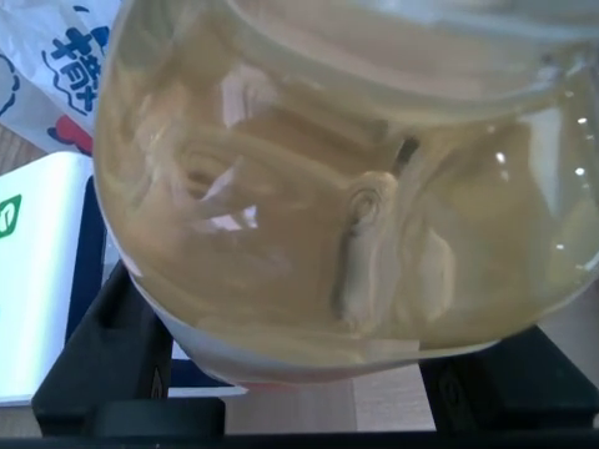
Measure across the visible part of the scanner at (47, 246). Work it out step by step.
Physical size ≈ 9.1 cm
Endpoints: (8, 405), (71, 152)
Size in the image = √((71 − 8)² + (405 − 152)²) = 261 px
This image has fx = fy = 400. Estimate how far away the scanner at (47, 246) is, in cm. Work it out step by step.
Depth = focal length × physical size ÷ size in the image = 400 × 9.1 ÷ 261 = 13.9 cm
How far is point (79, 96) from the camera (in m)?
0.190
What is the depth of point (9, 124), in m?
0.192
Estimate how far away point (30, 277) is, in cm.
13.6
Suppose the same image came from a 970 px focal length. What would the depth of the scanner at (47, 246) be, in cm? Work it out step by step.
Depth = focal length × physical size ÷ size in the image = 970 × 9.1 ÷ 261 = 33.8 cm
